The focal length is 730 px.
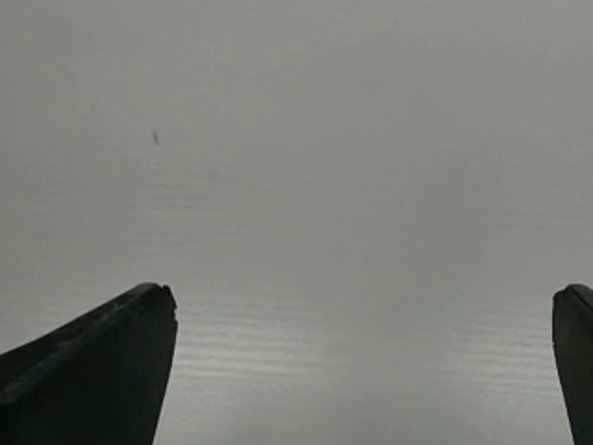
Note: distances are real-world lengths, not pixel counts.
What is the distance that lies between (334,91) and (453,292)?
0.116 metres

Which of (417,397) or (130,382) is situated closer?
(130,382)

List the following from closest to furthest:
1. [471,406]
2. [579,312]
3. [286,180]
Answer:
[579,312]
[471,406]
[286,180]

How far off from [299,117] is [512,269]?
0.422 feet

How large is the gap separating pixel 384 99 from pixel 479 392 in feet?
0.496

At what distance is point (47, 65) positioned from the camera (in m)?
0.370

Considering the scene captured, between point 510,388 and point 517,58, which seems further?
point 517,58

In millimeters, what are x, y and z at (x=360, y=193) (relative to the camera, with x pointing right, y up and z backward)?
(32, 14, -353)

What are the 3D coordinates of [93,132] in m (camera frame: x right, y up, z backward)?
(-0.096, 0.043, -0.361)

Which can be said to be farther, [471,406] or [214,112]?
[214,112]

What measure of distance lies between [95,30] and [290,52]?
97 mm

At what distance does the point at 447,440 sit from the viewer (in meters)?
0.324

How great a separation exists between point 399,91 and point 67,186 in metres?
0.166

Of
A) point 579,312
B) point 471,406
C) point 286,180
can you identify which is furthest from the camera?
point 286,180

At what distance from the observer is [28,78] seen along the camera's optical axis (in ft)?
1.209

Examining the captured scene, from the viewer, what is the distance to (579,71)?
0.370 metres

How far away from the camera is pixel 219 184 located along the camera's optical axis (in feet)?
1.163

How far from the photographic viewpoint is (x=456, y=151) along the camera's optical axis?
358 mm

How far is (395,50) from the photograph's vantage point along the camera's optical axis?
0.372 metres

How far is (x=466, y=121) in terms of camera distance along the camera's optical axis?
0.362 meters

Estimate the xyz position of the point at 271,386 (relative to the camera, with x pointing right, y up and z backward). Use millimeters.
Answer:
(-11, -74, -330)

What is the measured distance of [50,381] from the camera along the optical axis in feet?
0.337

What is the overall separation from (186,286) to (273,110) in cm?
9.6
